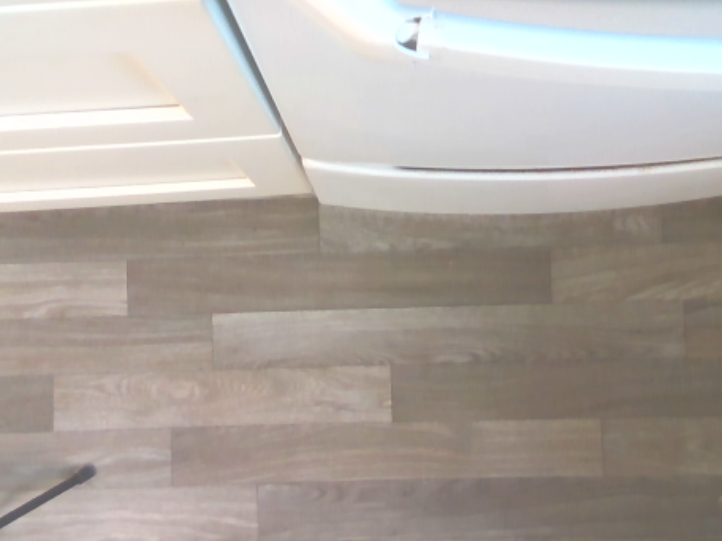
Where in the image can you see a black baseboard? can't see any black baseboard
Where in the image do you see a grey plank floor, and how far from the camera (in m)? (369, 405), 1.142m
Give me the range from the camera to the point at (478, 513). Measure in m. 1.137
